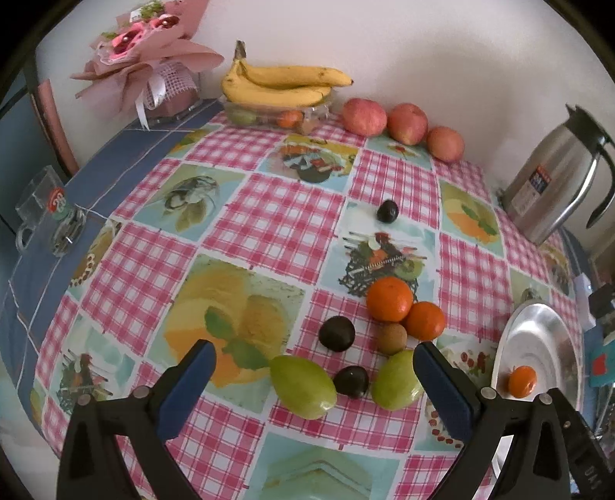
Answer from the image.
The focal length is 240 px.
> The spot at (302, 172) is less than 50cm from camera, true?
yes
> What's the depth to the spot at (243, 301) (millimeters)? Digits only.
199
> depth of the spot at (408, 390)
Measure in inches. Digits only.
5.3
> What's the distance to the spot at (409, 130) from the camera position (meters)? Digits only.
0.346
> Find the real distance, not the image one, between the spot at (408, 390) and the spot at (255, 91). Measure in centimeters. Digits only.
43.0
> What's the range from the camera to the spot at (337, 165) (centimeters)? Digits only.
31.0
